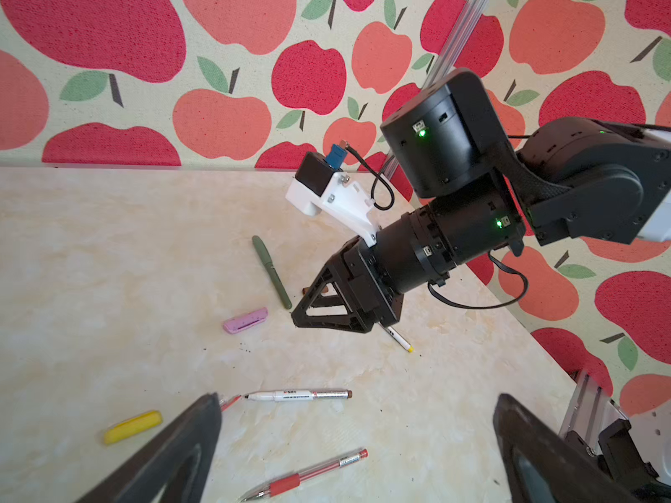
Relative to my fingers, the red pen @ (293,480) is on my left.
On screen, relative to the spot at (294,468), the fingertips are higher.
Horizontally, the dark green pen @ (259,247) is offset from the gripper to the left.
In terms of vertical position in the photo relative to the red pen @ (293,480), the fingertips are further up.
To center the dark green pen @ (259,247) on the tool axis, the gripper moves 6 inches left and 5 inches down.
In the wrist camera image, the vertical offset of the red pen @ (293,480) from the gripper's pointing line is 9 inches down.
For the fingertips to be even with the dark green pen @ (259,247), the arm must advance 14 inches.
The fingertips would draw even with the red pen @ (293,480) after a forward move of 4 inches.
